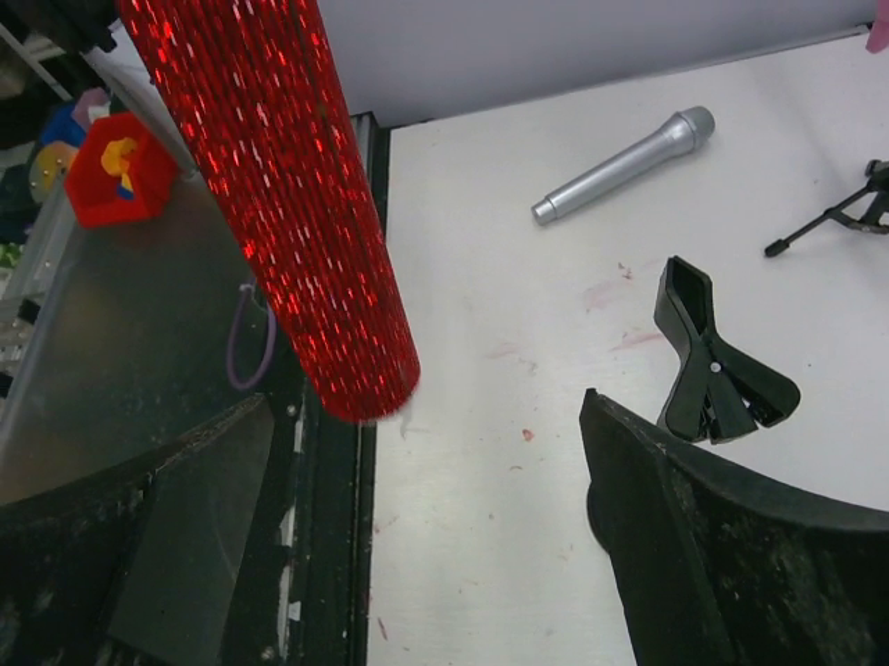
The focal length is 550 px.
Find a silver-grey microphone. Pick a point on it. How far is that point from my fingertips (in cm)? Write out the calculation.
Where the fingertips would meet: pixel (425, 408), depth ≈ 14.9 cm
Silver-grey microphone: pixel (689, 128), depth ≈ 62.4 cm
Ahead = object depth − fingertip depth = 62.4 − 14.9 = 47.5 cm
Right of the fingertips ≈ 28.5 cm
Down from the fingertips ≈ -26.0 cm
Total distance = √(ahead² + right² + down²) = √(47.5² + 28.5² + (-26.0)²) = 61.2 cm
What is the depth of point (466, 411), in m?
0.569
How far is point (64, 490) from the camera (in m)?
0.087
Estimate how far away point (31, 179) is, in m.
1.919
